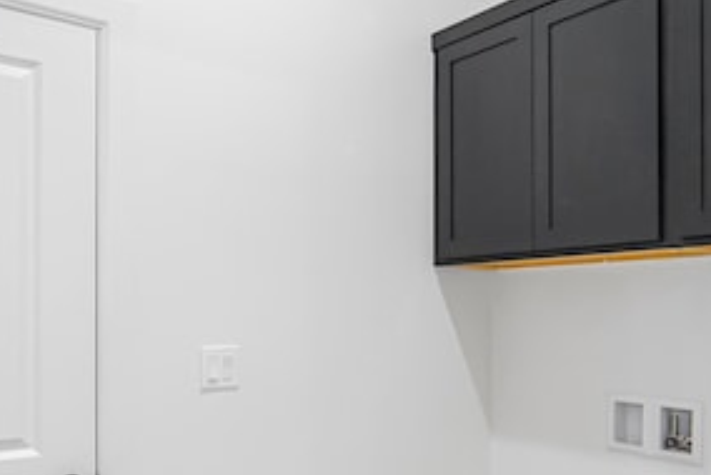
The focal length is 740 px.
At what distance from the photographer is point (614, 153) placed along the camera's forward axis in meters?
2.05

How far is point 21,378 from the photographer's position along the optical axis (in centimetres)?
172

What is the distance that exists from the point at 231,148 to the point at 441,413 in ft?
3.88

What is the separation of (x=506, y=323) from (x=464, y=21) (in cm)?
106

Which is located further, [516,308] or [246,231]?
[516,308]

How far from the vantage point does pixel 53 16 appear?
1.85 m

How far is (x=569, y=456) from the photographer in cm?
246

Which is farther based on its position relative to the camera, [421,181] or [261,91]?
[421,181]

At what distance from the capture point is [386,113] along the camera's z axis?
8.30ft

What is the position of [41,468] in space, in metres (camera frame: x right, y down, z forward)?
(-0.77, 0.57, 1.72)

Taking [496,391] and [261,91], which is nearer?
[261,91]

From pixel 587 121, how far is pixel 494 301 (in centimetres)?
86

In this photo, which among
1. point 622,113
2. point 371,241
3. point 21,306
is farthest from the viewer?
point 371,241

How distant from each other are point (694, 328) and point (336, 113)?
4.11 feet

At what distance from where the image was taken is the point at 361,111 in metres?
2.46

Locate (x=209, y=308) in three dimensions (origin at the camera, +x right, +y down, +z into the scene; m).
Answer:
(-0.41, 0.20, 2.04)

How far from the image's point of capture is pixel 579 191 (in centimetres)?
213

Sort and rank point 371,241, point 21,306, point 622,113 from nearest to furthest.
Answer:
point 21,306 → point 622,113 → point 371,241

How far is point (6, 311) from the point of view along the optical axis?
1710 millimetres

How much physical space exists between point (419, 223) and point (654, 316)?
2.65 feet

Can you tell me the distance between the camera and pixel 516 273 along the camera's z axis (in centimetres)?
270

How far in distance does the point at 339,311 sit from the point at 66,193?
2.97ft

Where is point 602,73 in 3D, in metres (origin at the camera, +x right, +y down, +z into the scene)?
(0.66, -0.43, 2.10)
